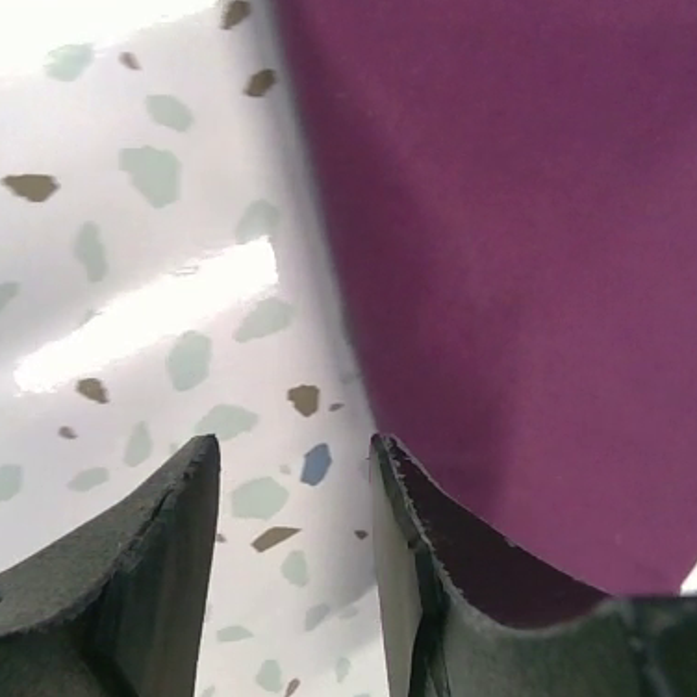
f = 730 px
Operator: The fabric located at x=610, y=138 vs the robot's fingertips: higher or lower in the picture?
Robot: higher
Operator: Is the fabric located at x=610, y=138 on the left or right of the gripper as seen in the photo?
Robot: right
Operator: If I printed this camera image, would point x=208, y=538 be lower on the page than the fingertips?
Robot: yes
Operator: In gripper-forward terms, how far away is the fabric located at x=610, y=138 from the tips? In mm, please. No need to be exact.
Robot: 115
